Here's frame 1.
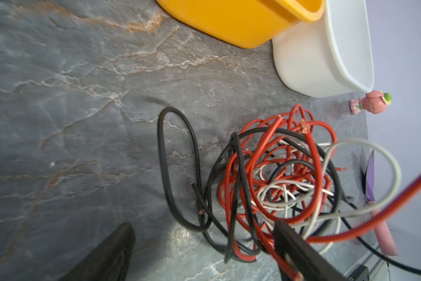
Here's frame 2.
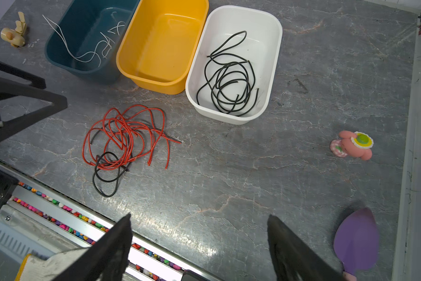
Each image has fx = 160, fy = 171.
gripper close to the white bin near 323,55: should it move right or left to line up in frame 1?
Right
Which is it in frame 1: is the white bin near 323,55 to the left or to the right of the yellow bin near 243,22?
Right
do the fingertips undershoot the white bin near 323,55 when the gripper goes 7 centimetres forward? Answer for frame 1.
Yes
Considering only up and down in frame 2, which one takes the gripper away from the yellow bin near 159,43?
Down
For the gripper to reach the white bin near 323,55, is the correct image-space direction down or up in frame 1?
Up
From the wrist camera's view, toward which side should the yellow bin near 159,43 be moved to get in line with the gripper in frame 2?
Right
